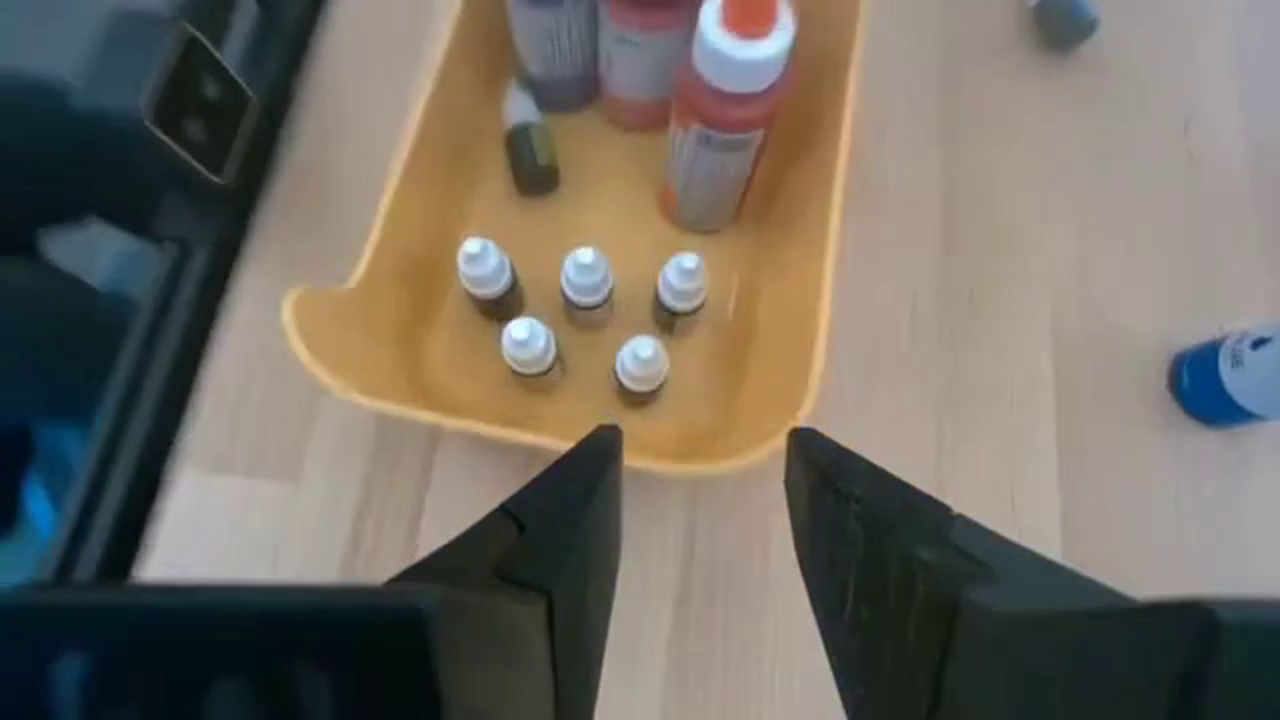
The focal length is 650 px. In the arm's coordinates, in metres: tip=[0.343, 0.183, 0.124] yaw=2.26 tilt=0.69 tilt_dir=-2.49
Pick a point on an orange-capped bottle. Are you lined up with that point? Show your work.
Orange-capped bottle: pixel (731, 83)
Going straight down, the gripper lands at: (661, 527)
Gap right in the picture: about 0.015 m
Gap up in the picture: about 0.116 m
Picture right, in the arm's axes = (cos(yaw), sin(yaw)) = (cos(2.26), sin(2.26)) = (-0.636, 0.772)
Picture up, in the arm's axes = (-sin(yaw), cos(yaw)) = (-0.772, -0.636)
Move = gap right * picture right + gap up * picture up = 0.015 * (-0.636, 0.772) + 0.116 * (-0.772, -0.636) = (-0.099, -0.062) m
Goal = tip + move = (0.343, 0.183) + (-0.099, -0.062) = (0.244, 0.121) m
Length of the move = sqrt((-0.099)^2 + (-0.062)^2) = 0.117 m
Lined up (within 0.02 m)? 0.117 >= 0.02, so no
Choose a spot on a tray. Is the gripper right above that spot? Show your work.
Tray: pixel (393, 341)
Going straight down, the gripper lands at: (661, 527)
Gap right in the picture: about -0.092 m
Gap up in the picture: about 0.059 m
Picture right, in the arm's axes = (cos(yaw), sin(yaw)) = (cos(2.26), sin(2.26)) = (-0.636, 0.772)
Picture up, in the arm's axes = (-sin(yaw), cos(yaw)) = (-0.772, -0.636)
Move = gap right * picture right + gap up * picture up = -0.092 * (-0.636, 0.772) + 0.059 * (-0.772, -0.636) = (0.013, -0.109) m
Goal = tip + move = (0.343, 0.183) + (0.013, -0.109) = (0.356, 0.074) m
Length of the move = sqrt(0.013^2 + (-0.109)^2) = 0.110 m
Lined up (within 0.02 m)? 0.110 >= 0.02, so no
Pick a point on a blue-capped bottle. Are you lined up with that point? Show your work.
Blue-capped bottle: pixel (1225, 373)
Going straight down, the gripper lands at: (661, 527)
Gap right in the picture: about 0.203 m
Gap up in the picture: about 0.053 m
Picture right, in the arm's axes = (cos(yaw), sin(yaw)) = (cos(2.26), sin(2.26)) = (-0.636, 0.772)
Picture up, in the arm's axes = (-sin(yaw), cos(yaw)) = (-0.772, -0.636)
Move = gap right * picture right + gap up * picture up = 0.203 * (-0.636, 0.772) + 0.053 * (-0.772, -0.636) = (-0.170, 0.123) m
Goal = tip + move = (0.343, 0.183) + (-0.170, 0.123) = (0.173, 0.306) m
Length of the move = sqrt((-0.170)^2 + 0.123^2) = 0.210 m
Lined up (within 0.02 m)? 0.210 >= 0.02, so no
